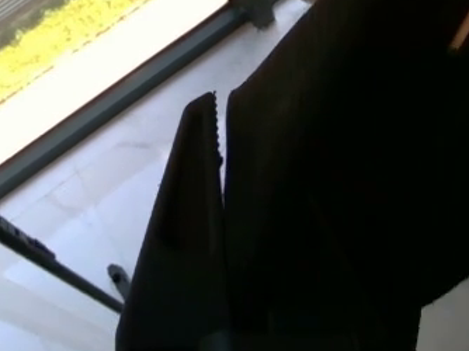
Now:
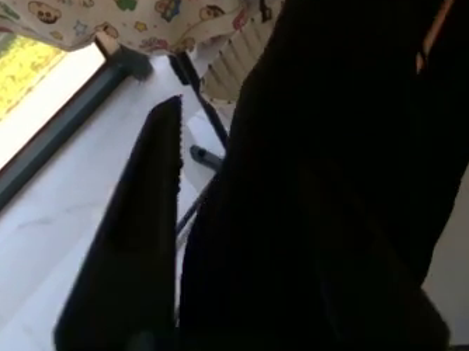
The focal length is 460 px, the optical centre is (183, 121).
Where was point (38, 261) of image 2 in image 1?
[131, 181]
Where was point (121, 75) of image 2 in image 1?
[241, 19]
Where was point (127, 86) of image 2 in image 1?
[243, 32]
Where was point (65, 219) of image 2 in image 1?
[162, 148]
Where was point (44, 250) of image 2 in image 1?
[137, 172]
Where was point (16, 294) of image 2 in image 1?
[106, 206]
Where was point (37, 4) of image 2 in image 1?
out of view
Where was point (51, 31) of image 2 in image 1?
out of view
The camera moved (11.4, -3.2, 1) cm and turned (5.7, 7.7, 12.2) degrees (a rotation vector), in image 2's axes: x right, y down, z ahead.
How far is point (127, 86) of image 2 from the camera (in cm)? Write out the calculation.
In image 1: (243, 32)
Lens distortion: small
Corrected for the turn = (243, 32) rotated by (-5.7, -7.7, -12.2) degrees = (166, 75)
Disparity in x = 166 - 127 = 39 px
Pixels from centre = 166 - 183 = -17 px
Depth = (focal length * move right - pixels from centre * move ahead) / disparity = (460 * 11.4 - (-17) * 1) / 39 = (5244 - (-17)) / 39 = 5261 / 39 = 134.9 cm
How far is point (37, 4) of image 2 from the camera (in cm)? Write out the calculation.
In image 1: out of view, so can't triangulate
Depth by eye ~ 65.2 cm
